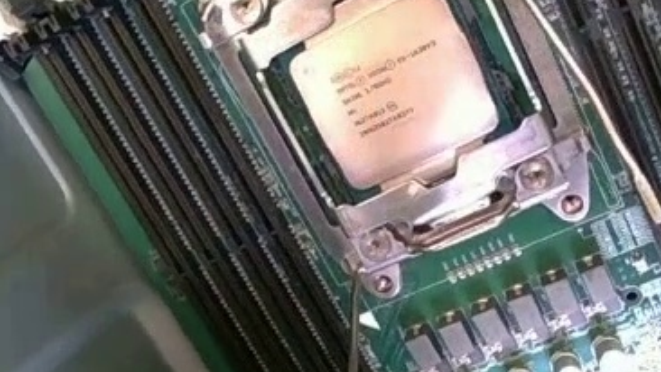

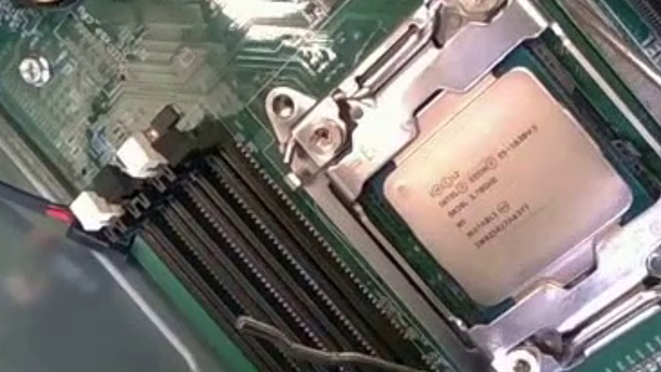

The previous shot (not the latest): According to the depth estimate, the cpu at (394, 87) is 6.9 inches from the camera.
